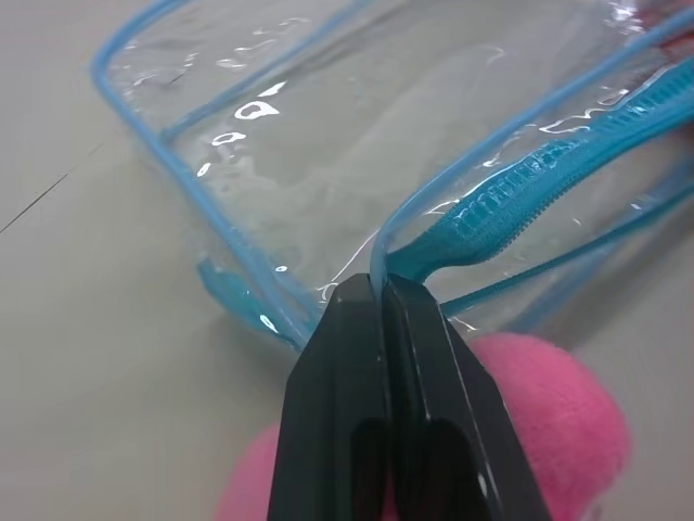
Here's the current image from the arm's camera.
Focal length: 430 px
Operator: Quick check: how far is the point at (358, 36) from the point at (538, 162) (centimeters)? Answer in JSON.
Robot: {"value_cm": 16.4}
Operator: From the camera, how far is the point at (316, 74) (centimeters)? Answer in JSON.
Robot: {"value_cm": 21.2}
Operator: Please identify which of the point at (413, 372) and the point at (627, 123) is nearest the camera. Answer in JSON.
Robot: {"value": "point at (413, 372)"}
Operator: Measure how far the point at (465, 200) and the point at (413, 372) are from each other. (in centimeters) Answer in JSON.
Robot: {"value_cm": 4.7}
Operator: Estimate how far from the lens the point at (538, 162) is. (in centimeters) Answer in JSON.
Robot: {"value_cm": 9.4}
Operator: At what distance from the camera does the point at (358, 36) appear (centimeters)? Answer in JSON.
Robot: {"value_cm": 22.2}
